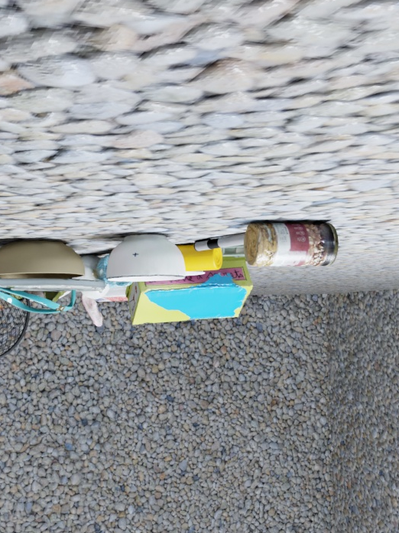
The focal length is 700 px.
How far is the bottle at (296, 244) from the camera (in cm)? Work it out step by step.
Opposite edges: (243, 244), (338, 243)
Physical span: about 12.1 cm
Apparent span = sqrt((338 - 243)^2 + (244 - 243)^2) = 95 px
Depth = focal length * physical span / apparent span = 700 * 12.1 / 95 = 89.2 cm
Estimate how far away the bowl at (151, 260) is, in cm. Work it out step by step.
Opposite edges: (105, 271), (185, 267)
Physical span: about 11.5 cm
Apparent span = sqrt((185 - 105)^2 + (271 - 267)^2) = 80 px
Depth = focal length * physical span / apparent span = 700 * 11.5 / 80 = 100.6 cm
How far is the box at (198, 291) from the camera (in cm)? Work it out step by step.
Opposite edges: (129, 295), (252, 285)
Physical span: about 23.6 cm
Apparent span = sqrt((252 - 129)^2 + (295 - 285)^2) = 123 px
Depth = focal length * physical span / apparent span = 700 * 23.6 / 123 = 134.3 cm
